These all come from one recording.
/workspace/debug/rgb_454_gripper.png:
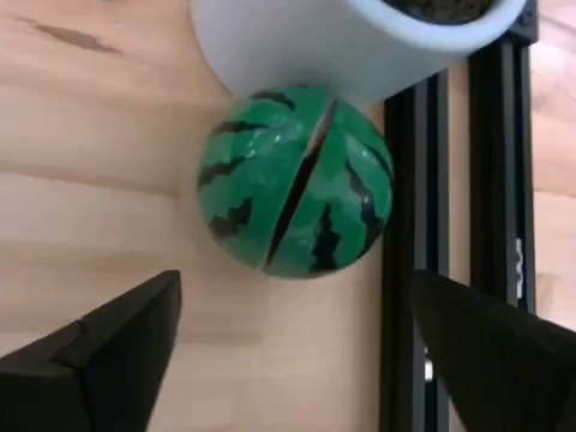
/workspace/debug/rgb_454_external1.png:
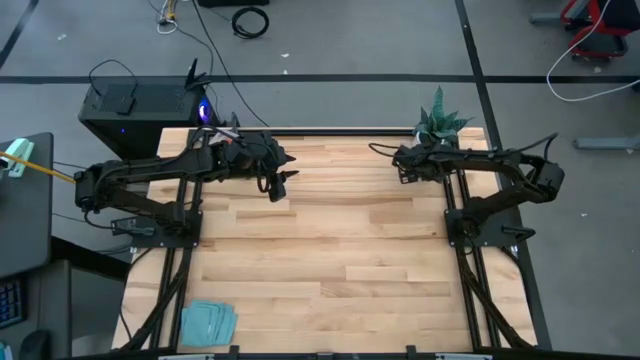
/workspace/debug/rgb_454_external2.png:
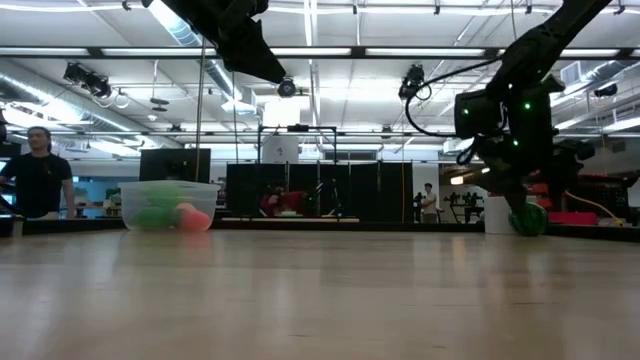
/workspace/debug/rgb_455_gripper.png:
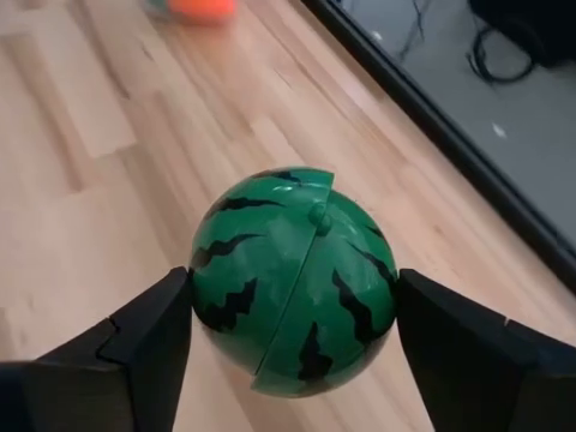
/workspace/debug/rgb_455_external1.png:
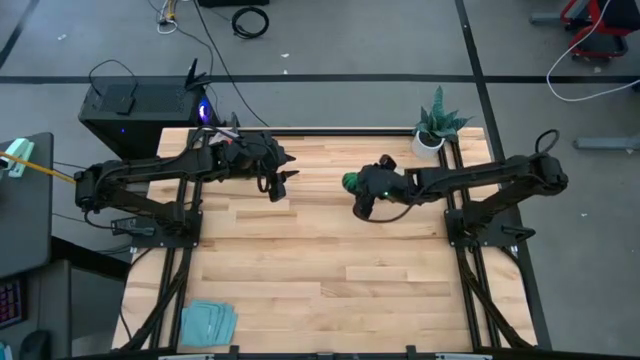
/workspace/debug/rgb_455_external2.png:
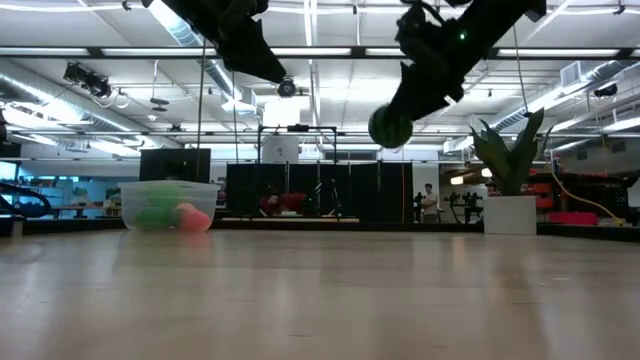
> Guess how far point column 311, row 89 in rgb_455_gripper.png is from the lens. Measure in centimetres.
39.8 cm
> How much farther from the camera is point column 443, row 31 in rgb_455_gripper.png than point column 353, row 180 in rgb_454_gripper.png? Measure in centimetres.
189.5 cm
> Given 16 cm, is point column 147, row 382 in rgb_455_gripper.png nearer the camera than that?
Yes
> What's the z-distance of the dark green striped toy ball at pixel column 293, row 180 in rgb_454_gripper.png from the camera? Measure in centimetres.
10.5 cm
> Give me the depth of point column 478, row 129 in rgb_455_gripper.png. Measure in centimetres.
168.3 cm
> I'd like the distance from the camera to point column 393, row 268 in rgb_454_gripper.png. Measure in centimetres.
16.9 cm
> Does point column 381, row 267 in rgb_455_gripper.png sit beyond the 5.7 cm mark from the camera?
Yes
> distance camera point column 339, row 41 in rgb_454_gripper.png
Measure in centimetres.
10.8 cm
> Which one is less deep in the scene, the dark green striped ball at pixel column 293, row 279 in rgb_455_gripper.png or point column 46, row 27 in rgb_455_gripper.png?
The dark green striped ball at pixel column 293, row 279 in rgb_455_gripper.png
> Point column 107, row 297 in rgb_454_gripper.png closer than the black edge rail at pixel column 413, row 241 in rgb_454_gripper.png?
Yes
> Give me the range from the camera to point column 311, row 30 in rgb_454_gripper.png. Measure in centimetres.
10.9 cm
